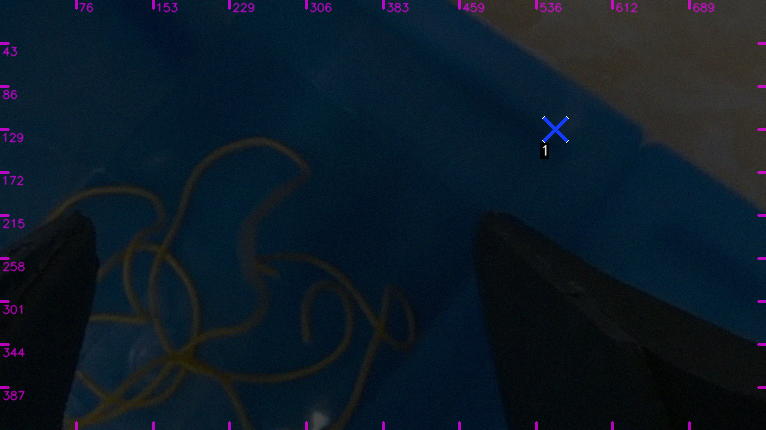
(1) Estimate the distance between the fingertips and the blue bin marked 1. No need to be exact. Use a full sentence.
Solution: Distance from the claw tips to the blue bin marked 1 is estimated at 6 cm.
